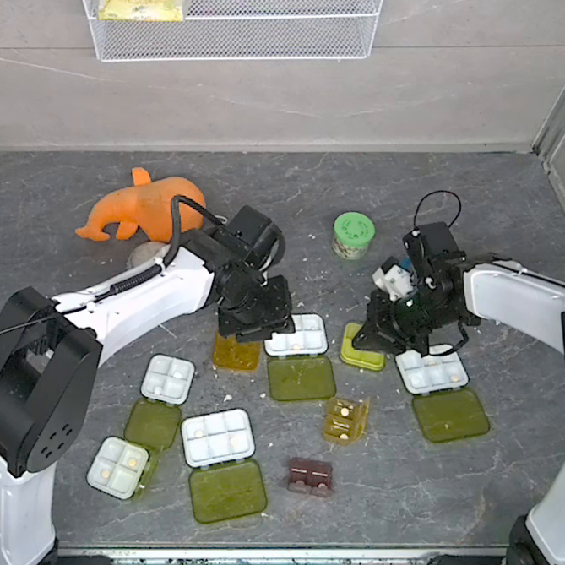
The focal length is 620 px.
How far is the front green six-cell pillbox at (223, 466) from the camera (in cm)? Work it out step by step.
True span ≈ 9.0 cm
Opposite edges: (191, 473), (255, 458)
Span in the image = √((255 - 191)² + (473 - 458)²) = 66 px
Distance from the camera = focal length · true span / span in the image = 620 · 9.0 / 66 = 84.5 cm
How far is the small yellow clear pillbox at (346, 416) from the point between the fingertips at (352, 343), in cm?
11.0
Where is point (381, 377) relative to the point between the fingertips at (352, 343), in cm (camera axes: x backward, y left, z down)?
0.5, -4.2, 5.0
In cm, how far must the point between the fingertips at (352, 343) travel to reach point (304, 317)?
8.6
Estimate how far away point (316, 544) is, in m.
0.79
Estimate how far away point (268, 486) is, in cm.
83.0
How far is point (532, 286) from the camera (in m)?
0.62
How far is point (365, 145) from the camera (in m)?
1.27
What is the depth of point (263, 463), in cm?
85.0
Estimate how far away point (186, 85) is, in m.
1.15
